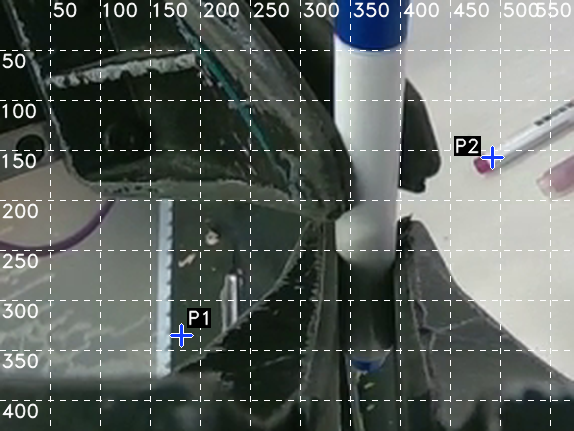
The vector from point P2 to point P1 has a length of 22.1cm.
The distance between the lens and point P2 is 39.4cm.
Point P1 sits 49.4cm from the camera.
